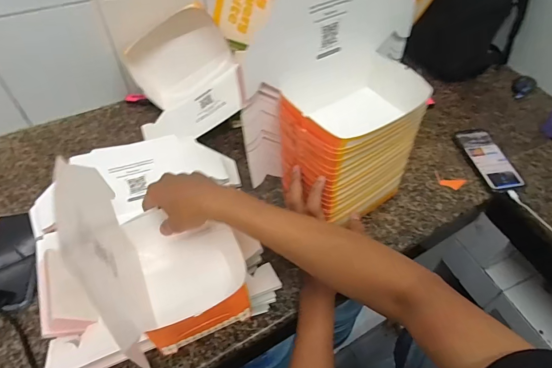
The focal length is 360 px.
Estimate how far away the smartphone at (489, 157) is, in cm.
72.1
